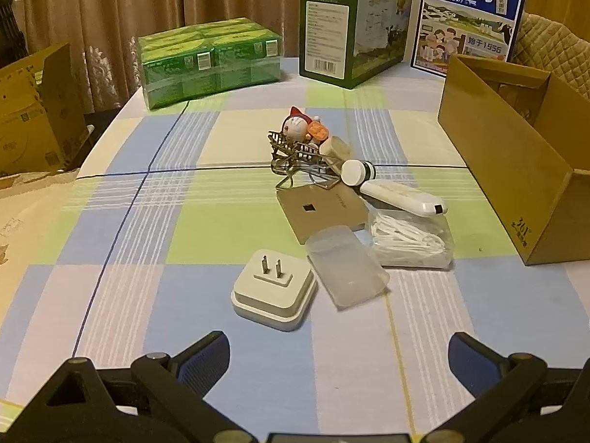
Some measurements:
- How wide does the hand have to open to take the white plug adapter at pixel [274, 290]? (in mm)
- 64 millimeters
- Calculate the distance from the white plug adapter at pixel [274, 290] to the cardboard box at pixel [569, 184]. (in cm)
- 28.4 centimeters
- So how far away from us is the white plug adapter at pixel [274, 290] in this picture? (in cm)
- 29.4 centimeters
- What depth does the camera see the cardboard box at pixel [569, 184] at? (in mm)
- 288 millimeters
